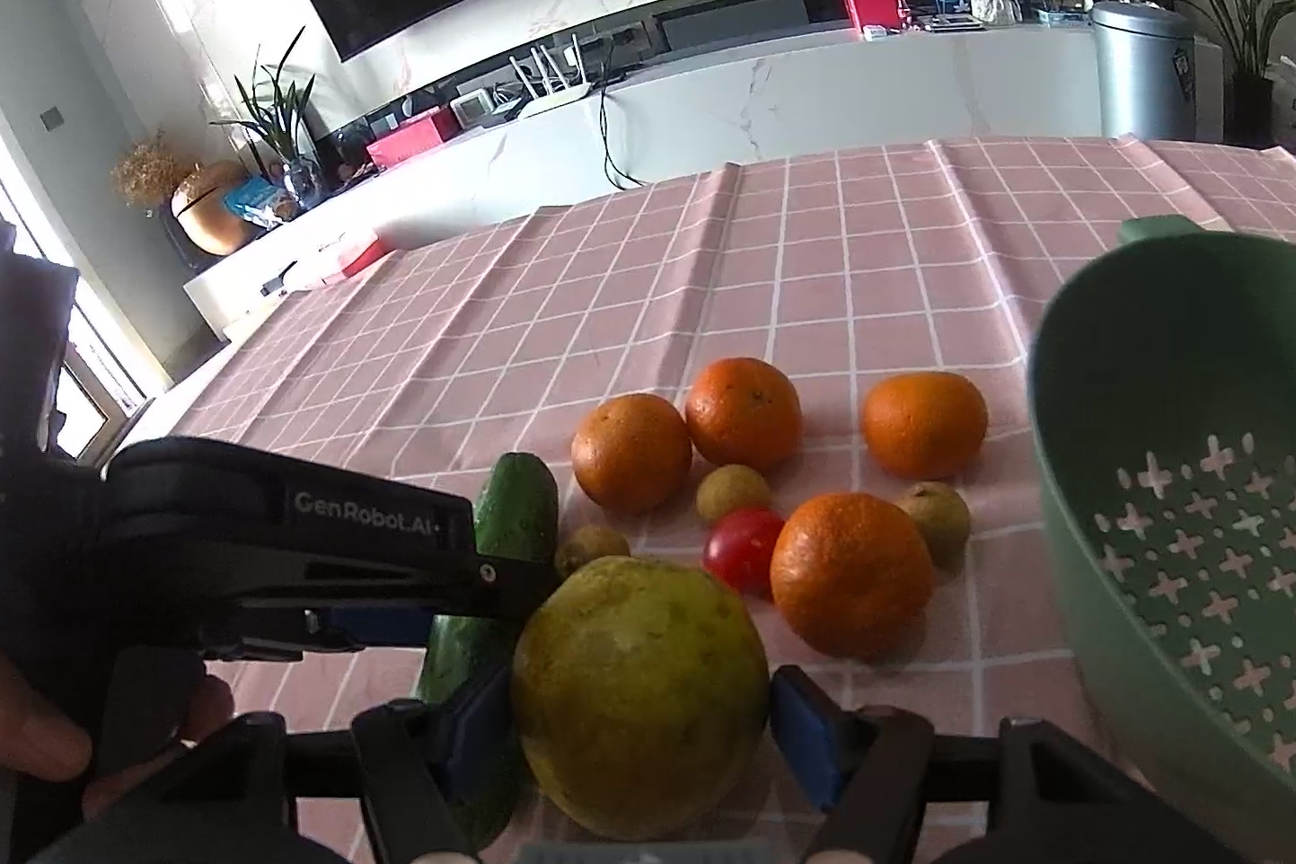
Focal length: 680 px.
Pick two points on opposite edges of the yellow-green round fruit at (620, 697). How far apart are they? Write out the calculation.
Physical size ≈ 4.8 cm
Edge pixels: (511, 690), (767, 707)
Apparent size = √((767 − 511)² + (707 − 690)²) = 257 px
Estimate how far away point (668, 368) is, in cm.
31.5
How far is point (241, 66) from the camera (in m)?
1.582
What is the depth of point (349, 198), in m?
1.737
